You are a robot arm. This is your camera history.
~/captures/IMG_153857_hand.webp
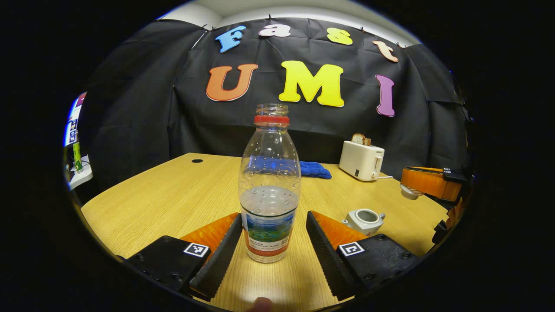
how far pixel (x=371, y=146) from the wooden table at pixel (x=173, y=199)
I get 75.1 cm.
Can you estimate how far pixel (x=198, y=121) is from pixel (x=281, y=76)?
Close to 52.4 cm.
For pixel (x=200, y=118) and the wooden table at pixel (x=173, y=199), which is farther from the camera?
pixel (x=200, y=118)
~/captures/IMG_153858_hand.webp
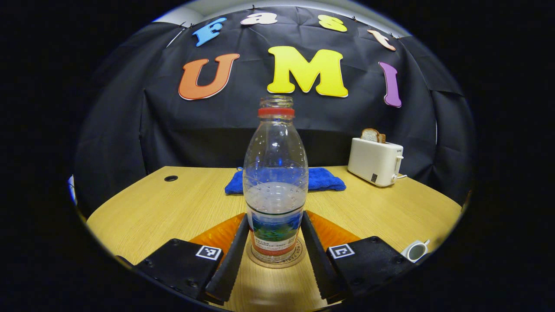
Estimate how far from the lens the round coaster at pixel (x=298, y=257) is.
Close to 13.9 cm.
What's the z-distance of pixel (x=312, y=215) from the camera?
Pixel (x=312, y=215) sits about 13.3 cm away.
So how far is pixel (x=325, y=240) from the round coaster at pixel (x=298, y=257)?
roughly 9.5 cm
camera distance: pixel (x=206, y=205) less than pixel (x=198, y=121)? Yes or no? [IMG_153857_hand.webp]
yes
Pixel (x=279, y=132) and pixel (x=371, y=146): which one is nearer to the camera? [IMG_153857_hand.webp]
That's pixel (x=279, y=132).
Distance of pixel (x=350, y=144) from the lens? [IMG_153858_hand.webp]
The depth is 55.0 cm.
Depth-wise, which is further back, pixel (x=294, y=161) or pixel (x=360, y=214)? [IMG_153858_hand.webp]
Pixel (x=360, y=214).
